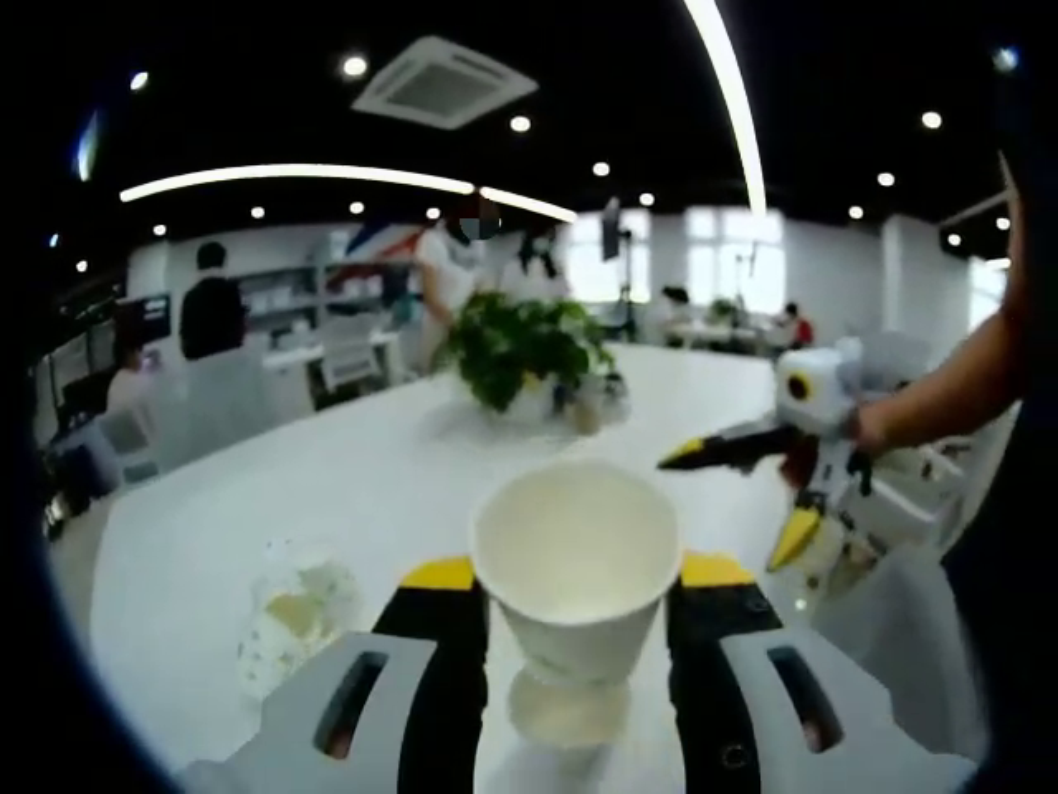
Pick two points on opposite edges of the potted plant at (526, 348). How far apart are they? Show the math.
True size: about 29.7 cm
Edge pixels: (475, 396), (577, 303)
Apparent size = sqrt((577 - 475)^2 + (396 - 303)^2) = 138 px
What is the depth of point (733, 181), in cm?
374.8
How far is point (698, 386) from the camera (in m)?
1.14
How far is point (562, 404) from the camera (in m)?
0.83
